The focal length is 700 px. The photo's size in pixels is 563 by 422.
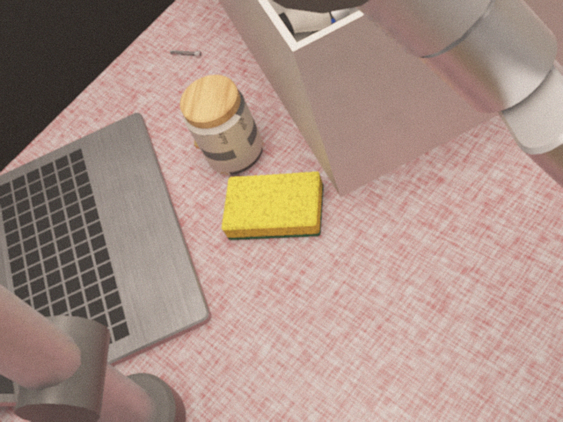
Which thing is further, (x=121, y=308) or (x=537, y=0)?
(x=121, y=308)

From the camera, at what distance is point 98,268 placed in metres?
0.742

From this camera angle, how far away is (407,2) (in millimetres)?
245

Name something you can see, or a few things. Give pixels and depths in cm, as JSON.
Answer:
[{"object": "laptop", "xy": [100, 242], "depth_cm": 76.0}, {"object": "sponge", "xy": [274, 207], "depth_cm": 71.2}, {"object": "jar", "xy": [222, 124], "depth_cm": 70.4}]

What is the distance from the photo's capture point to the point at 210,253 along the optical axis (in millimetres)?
733

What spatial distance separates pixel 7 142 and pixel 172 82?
0.431 m

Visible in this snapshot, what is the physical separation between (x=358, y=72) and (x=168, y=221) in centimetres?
27.7

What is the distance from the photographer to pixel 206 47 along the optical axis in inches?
35.21

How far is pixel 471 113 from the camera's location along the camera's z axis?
71.2cm

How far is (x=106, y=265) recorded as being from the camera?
2.433 feet

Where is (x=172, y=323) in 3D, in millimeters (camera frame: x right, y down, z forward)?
(-107, 111, 688)

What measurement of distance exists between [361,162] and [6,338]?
387 mm

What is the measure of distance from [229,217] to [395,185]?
175mm

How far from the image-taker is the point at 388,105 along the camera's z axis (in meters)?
0.647

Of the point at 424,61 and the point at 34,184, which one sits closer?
the point at 424,61

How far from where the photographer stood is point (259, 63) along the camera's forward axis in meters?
0.832

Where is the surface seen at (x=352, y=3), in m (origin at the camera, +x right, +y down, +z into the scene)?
(0.025, -0.073, 0.243)

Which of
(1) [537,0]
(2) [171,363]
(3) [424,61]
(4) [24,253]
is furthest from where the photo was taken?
(4) [24,253]
